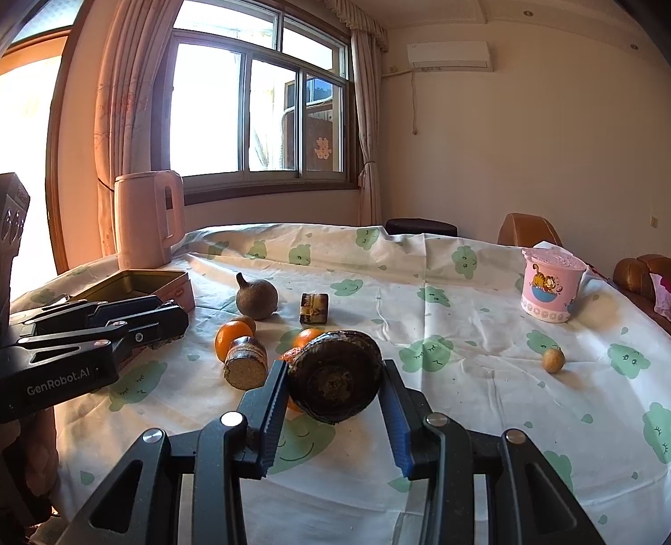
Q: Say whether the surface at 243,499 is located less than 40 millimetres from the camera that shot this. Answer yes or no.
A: no
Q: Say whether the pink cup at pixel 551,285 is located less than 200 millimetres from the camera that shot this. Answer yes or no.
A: no
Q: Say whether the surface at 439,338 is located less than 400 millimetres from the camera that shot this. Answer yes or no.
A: yes
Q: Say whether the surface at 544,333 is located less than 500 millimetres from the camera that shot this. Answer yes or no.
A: yes
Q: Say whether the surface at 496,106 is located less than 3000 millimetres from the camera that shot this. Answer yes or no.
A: yes
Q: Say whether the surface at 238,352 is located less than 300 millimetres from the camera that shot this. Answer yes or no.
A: yes
